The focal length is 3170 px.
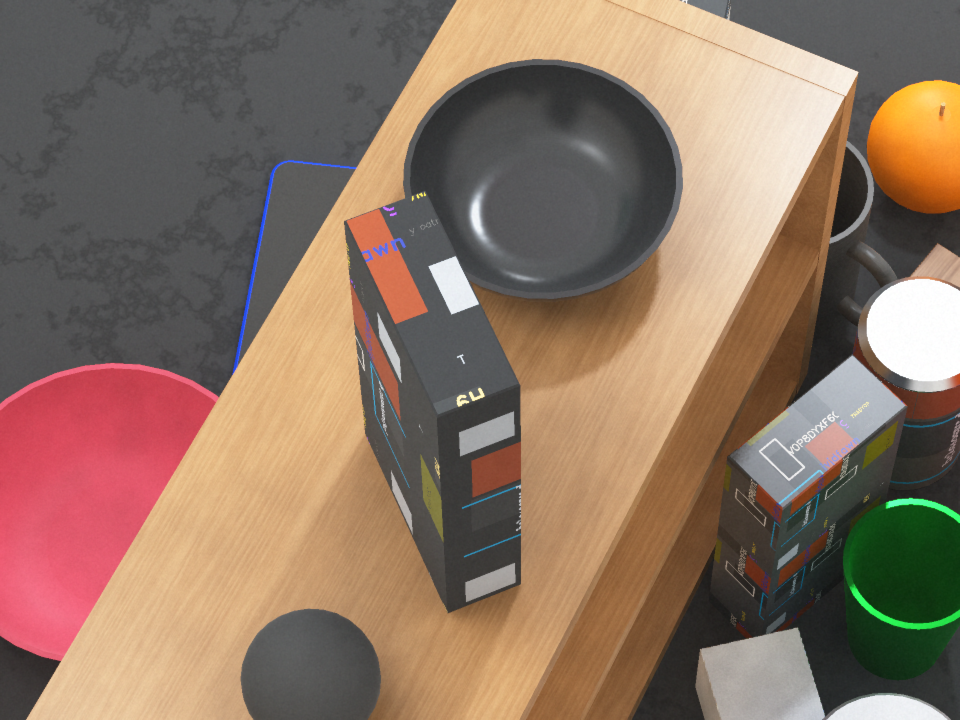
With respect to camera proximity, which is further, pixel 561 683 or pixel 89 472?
pixel 89 472

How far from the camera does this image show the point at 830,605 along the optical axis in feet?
5.405

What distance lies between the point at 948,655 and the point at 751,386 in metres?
0.201

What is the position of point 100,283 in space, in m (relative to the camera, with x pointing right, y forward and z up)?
(-0.209, 1.743, 0.042)

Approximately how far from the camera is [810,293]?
1.607 m

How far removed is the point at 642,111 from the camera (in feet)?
4.603

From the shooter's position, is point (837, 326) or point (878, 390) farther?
point (837, 326)

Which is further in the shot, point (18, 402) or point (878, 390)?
point (18, 402)

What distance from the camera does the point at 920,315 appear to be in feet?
5.210

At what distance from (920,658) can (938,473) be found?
0.386 feet

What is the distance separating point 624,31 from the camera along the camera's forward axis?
1.460 meters

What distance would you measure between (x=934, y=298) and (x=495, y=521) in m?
0.408

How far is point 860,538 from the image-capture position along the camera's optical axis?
157.6 centimetres

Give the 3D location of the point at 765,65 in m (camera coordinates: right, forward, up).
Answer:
(0.131, 1.451, 0.135)

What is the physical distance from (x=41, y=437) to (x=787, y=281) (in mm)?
409

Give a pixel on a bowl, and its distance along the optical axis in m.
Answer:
(547, 178), 1.419 m

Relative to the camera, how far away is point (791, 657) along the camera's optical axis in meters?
1.579

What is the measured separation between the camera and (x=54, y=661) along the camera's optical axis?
1.638 metres
